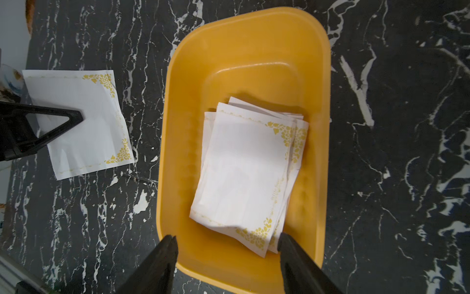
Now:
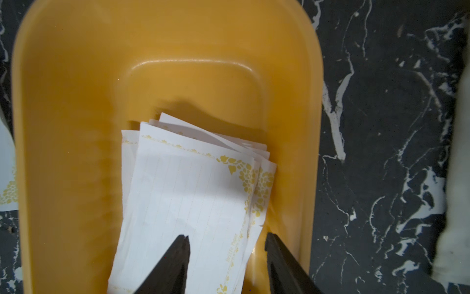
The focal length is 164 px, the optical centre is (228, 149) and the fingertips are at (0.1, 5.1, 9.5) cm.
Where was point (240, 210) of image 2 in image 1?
[282, 160]
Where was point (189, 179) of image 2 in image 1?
[246, 139]
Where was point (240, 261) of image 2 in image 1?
[281, 199]
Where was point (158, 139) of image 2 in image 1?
[227, 112]
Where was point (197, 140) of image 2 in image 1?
[252, 111]
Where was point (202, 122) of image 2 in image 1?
[256, 103]
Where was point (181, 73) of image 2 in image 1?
[242, 75]
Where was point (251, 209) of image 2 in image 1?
[289, 158]
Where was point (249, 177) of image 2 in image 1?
[288, 135]
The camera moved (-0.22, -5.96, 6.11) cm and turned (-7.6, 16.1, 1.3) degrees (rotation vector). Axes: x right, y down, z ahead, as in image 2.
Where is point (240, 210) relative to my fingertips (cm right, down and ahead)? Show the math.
In image 1: (282, 160)
Lens distortion: small
Without the rotation = (282, 160) rotated by (7.6, -16.1, -1.3) degrees = (234, 137)
Shift in y = 137 - 210 = -73 px
Pixels from centre = 137 - 149 = -12 px
Depth = (focal length · move down - pixels from centre · move ahead) / shift = (164 · (-5.96) - (-12) · 6.11) / (-73) = (-977.44 - (-73.32)) / (-73) = -904.12 / (-73) = 12.4 cm
Right of the camera ≈ 0.9 cm
Down from the camera ≈ 4.3 cm
From the fingertips = (right, down, depth) - fingertips = (0.9, 4.3, 12.4) - (0.1, 5.1, 9.5) = (0.8, -0.8, 2.9) cm
Is that point where the fingertips would close? no
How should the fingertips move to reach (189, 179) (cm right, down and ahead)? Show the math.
In image 1: (246, 139)
Lens distortion: small
Without the rotation = (246, 139) rotated by (7.6, -16.1, -1.3) degrees = (199, 117)
Shift in y = 117 - 179 = -62 px
Pixels from centre = 117 - 149 = -32 px
Depth = (focal length · move down - pixels from centre · move ahead) / shift = (164 · (-5.96) - (-32) · 6.11) / (-62) = (-977.44 - (-195.52)) / (-62) = -781.92 / (-62) = 12.6 cm
Right of the camera = (x - centre x) · depth / focal length = (189 - 228) · 12.6 / 164 = -3.0 cm
Down from the camera = (y - centre y) · depth / focal length = (179 - 149) · 12.6 / 164 = 2.3 cm
From the fingertips = (right, down, depth) - fingertips = (-3.0, 2.3, 12.6) - (0.1, 5.1, 9.5) = (-3.1, -2.8, 3.1) cm
Is that point where the fingertips would close? no
